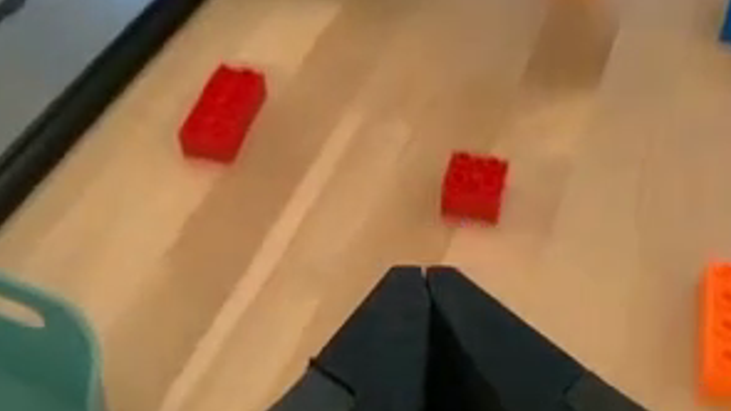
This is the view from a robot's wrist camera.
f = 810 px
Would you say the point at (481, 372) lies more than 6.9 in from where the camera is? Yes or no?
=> no
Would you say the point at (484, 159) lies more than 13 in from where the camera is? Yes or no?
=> yes
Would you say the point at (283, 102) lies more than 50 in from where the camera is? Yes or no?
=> no
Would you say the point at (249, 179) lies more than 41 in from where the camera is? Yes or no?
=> no
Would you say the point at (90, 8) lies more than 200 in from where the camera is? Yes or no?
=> no
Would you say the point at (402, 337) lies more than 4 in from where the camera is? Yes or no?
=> no
